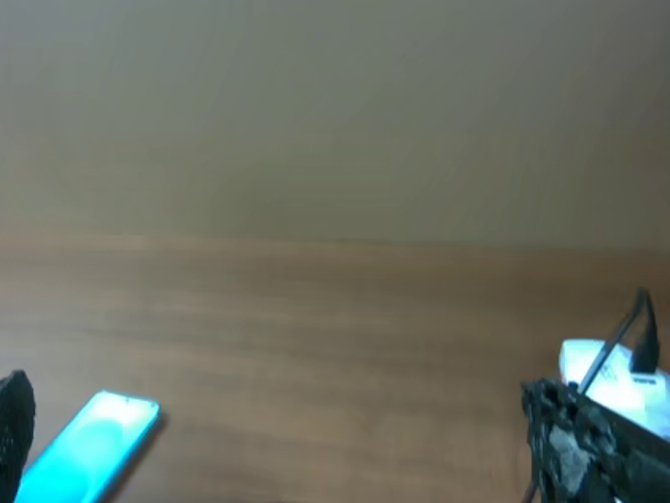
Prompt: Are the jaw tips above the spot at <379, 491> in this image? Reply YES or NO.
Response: YES.

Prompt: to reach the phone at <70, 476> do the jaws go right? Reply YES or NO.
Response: NO.

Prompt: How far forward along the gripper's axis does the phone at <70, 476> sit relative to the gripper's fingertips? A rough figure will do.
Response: Approx. 7 inches.

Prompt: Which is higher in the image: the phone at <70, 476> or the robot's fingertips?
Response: The robot's fingertips.

